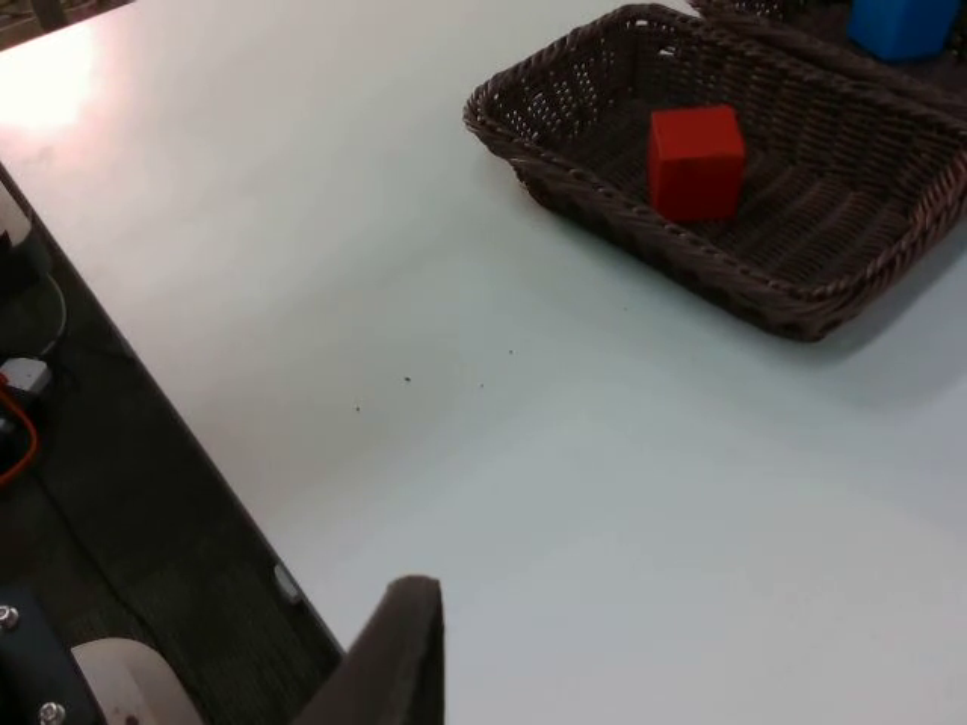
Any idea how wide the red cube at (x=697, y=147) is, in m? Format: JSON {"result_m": 0.056}
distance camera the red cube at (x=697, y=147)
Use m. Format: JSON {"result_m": 0.551}
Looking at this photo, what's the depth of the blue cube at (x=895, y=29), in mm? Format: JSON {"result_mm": 653}
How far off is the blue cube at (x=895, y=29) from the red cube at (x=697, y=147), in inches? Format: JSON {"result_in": 8.7}
